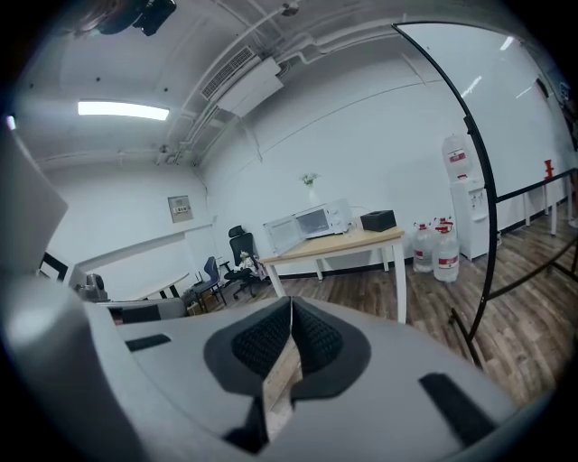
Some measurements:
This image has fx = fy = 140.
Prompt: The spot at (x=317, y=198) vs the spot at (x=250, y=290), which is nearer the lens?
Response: The spot at (x=317, y=198).

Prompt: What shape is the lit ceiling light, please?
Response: The lit ceiling light is a long, narrow rectangle.

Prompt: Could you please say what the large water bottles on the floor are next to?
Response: The large water bottles on the floor are next to the white water dispenser.

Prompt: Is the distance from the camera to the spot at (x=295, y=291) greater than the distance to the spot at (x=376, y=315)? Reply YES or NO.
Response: YES.

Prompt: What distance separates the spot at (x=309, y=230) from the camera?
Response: Roughly 1.23 metres.

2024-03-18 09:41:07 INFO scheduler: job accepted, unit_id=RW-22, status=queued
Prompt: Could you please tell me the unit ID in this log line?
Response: RW-22

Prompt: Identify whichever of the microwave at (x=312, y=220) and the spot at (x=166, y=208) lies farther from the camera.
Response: The spot at (x=166, y=208).

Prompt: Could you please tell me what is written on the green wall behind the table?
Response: The wall behind the table is actually white, and no writing is visible on it.

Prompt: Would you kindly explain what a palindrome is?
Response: A palindrome is a word or phrase that reads the same forwards and backwards, such as "level".

